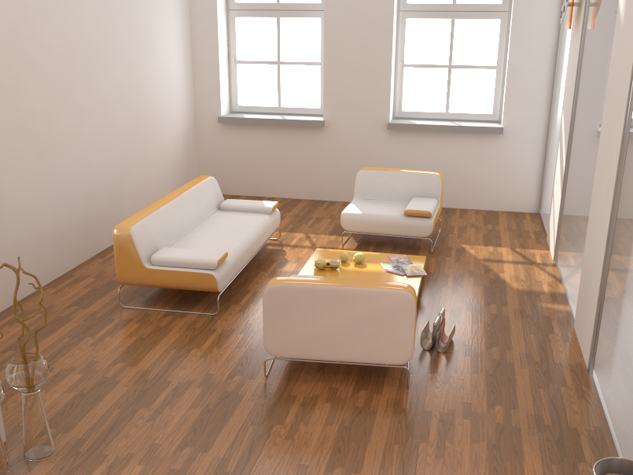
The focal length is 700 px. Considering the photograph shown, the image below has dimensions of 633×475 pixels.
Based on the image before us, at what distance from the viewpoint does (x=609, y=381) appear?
3928mm

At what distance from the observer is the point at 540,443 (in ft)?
12.0

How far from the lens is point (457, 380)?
434 centimetres

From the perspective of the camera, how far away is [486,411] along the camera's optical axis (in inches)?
157

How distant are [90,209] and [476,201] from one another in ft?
14.6

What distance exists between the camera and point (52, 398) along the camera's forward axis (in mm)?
4103

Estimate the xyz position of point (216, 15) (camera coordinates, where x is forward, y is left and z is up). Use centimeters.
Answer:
(844, 119, 265)

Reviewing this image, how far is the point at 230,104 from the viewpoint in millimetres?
9071

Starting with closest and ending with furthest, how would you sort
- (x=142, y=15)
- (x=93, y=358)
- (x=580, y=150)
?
(x=93, y=358) < (x=580, y=150) < (x=142, y=15)

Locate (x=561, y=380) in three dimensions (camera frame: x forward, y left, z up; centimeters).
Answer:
(435, -154, -90)

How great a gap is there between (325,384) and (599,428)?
62.6 inches

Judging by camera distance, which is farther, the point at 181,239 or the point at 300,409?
the point at 181,239

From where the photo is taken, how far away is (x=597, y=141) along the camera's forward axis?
493 centimetres

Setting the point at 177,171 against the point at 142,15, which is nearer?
the point at 142,15

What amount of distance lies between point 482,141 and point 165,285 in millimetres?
4471

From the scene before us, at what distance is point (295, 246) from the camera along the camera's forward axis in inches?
274

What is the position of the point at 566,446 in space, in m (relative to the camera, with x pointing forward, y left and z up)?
(3.65, -1.33, -1.11)

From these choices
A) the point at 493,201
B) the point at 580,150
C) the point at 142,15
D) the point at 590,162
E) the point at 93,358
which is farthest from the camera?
the point at 493,201

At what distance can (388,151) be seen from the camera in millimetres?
8455

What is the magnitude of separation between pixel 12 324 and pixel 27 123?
5.20 feet

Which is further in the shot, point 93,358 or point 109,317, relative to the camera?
point 109,317

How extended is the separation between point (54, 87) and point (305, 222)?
3.04 metres

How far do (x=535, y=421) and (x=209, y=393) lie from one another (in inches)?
74.9
